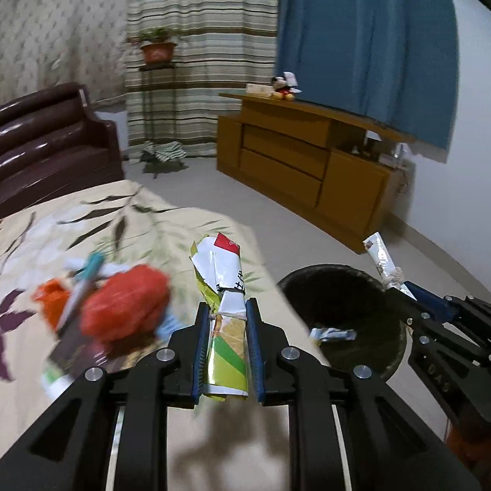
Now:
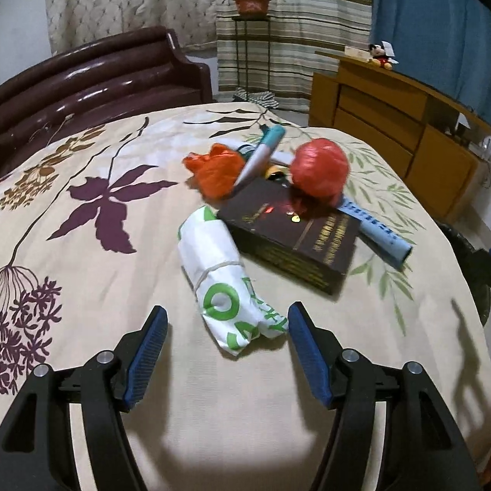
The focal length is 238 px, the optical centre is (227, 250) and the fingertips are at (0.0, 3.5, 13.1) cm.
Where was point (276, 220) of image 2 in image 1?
[85, 365]
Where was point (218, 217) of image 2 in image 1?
[51, 357]
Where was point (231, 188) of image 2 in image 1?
[57, 329]
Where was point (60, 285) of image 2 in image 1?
out of view
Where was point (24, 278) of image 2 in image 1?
out of view
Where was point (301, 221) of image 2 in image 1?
[107, 361]
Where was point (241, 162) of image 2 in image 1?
[64, 302]
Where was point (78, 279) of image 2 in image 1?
out of view
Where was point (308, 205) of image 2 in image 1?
[114, 343]
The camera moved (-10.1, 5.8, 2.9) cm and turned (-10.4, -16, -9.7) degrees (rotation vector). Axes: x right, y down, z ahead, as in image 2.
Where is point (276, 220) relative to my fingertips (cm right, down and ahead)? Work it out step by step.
Same point in image 1: (85, 365)
Lens distortion: too large to triangulate
Depth by eye: about 14.5 cm
Right of the camera = (x - centre x) * depth / focal length = (276 - 227) * 14.5 / 238 = 3.0 cm
Down from the camera = (y - centre y) * depth / focal length = (220 - 250) * 14.5 / 238 = -1.8 cm
From the fingertips = (right, down, depth) - fingertips = (3.0, -1.8, 14.5) - (0.0, 3.5, 13.1) = (3.0, -5.3, 1.4) cm
Between the fingers? no
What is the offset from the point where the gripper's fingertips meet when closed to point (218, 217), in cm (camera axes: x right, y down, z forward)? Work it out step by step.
Same point in image 1: (51, 357)
Lens distortion: too large to triangulate
Depth by eye: about 14.9 cm
Right of the camera = (x - centre x) * depth / focal length = (218 - 227) * 14.9 / 238 = -0.6 cm
Down from the camera = (y - centre y) * depth / focal length = (217 - 250) * 14.9 / 238 = -2.1 cm
From the fingertips = (right, down, depth) - fingertips = (-0.6, -2.1, 14.9) - (0.0, 3.5, 13.1) = (-0.6, -5.6, 1.8) cm
Between the fingers? no
